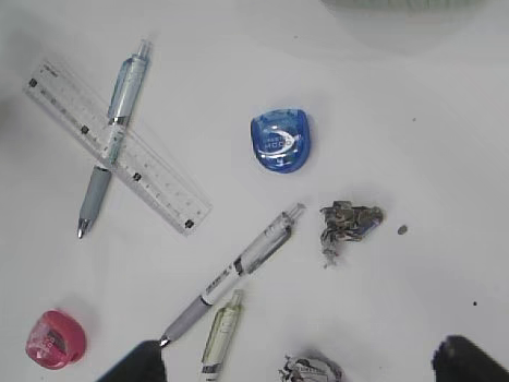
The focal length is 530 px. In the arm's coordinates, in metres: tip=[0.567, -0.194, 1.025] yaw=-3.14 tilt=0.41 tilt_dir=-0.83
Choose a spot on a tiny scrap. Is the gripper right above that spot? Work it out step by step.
Tiny scrap: pixel (348, 223)
Spot straight below the gripper: (392, 236)
Error right in the image: about -0.026 m
Error up in the image: about 0.009 m
Image right, in the arm's axes = (cos(yaw), sin(yaw)) = (cos(-3.14), sin(-3.14)) = (-1.000, -0.002)
Image up, in the arm's axes = (-sin(yaw), cos(yaw)) = (0.002, -1.000)
Move = error right * image right + error up * image up = -0.026 * (-1.000, -0.002) + 0.009 * (0.002, -1.000) = (0.026, -0.009) m
Goal = tip + move = (0.567, -0.194) + (0.026, -0.009) = (0.593, -0.203) m
Distance to move = sqrt(0.026^2 + (-0.009)^2) = 0.028 m
Lined up (within 0.02 m)? 0.028 >= 0.02, so no
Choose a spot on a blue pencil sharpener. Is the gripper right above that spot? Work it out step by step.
Blue pencil sharpener: pixel (280, 131)
Spot straight below the gripper: (392, 236)
Error right in the image: about -0.071 m
Error up in the image: about 0.067 m
Image right, in the arm's axes = (cos(yaw), sin(yaw)) = (cos(-3.14), sin(-3.14)) = (-1.000, -0.002)
Image up, in the arm's axes = (-sin(yaw), cos(yaw)) = (0.002, -1.000)
Move = error right * image right + error up * image up = -0.071 * (-1.000, -0.002) + 0.067 * (0.002, -1.000) = (0.071, -0.067) m
Goal = tip + move = (0.567, -0.194) + (0.071, -0.067) = (0.638, -0.261) m
Distance to move = sqrt(0.071^2 + (-0.067)^2) = 0.098 m
Lined up (within 0.02 m)? 0.098 >= 0.02, so no
